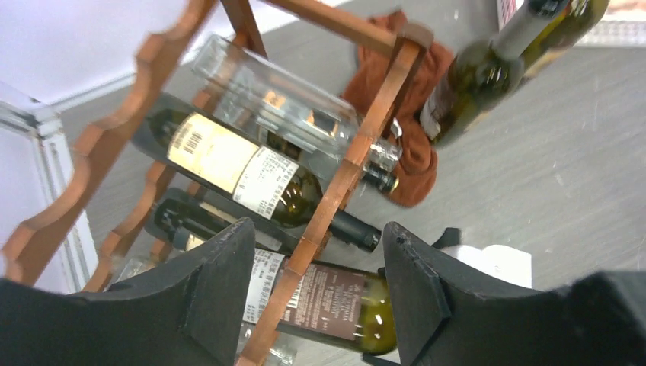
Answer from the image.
Hey, is the bottle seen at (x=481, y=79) more than 70 cm away from the gripper's fingertips if you measure in a straight line?
No
Relative to the brown cloth seen at (x=416, y=169), is the gripper on the left side?
Yes
Toward the bottle in the image: is the brown cloth seen at (x=416, y=169) moved up or down?
Up
If we drive the gripper forward 10 cm, do the fingertips stop short of the point where they'd be even with the brown cloth seen at (x=416, y=169)?
Yes
